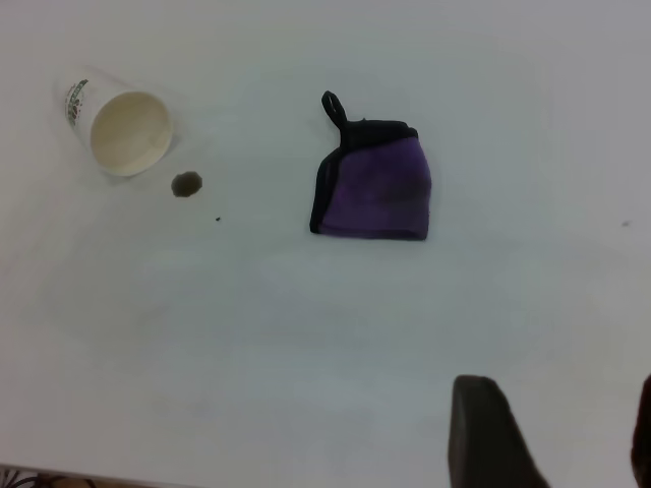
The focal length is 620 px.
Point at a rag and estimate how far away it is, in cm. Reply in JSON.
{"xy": [376, 188], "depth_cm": 56.9}
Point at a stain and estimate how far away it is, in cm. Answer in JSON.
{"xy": [186, 184], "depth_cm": 61.6}
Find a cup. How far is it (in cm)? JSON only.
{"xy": [122, 127], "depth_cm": 63.7}
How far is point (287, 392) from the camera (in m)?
0.493
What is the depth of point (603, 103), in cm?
61.9
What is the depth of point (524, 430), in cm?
46.0
